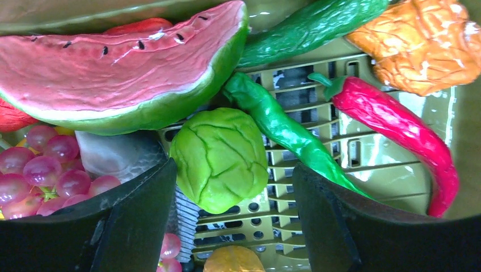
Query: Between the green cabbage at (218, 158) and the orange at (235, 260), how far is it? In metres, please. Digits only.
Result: 0.108
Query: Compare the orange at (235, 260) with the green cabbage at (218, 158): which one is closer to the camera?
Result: green cabbage
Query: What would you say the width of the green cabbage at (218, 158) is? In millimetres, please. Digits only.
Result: 56
